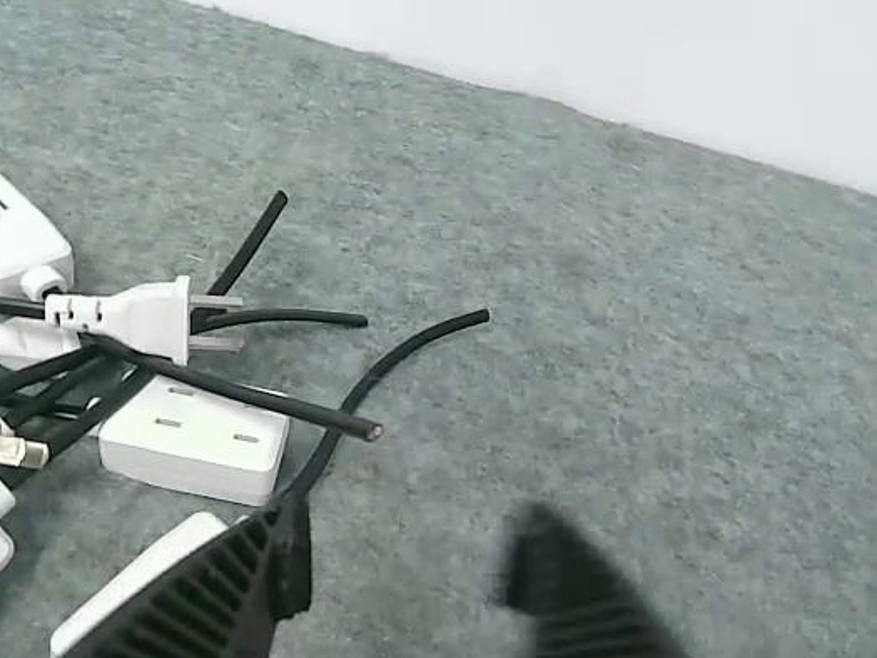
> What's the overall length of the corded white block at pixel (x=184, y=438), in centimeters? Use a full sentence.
Tip to tip, the corded white block at pixel (x=184, y=438) measures about 4.7 cm.
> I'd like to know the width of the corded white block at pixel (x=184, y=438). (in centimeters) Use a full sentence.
The breadth of the corded white block at pixel (x=184, y=438) is about 2.8 cm.
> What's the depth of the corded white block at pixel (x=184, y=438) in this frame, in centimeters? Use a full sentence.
Relative to the camera, the corded white block at pixel (x=184, y=438) sits at a depth of 20.5 cm.
